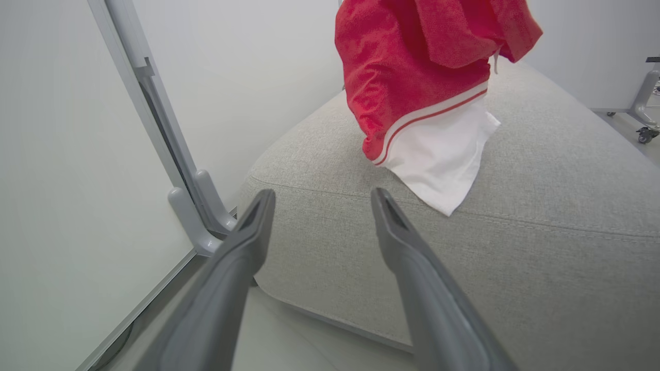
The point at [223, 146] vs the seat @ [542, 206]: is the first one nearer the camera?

no

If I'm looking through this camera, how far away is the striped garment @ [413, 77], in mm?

243 millimetres

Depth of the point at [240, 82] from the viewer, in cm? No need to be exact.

72 centimetres

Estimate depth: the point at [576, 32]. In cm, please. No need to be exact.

96 centimetres

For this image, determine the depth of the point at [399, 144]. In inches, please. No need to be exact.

11 inches

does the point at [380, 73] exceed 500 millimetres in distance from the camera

no

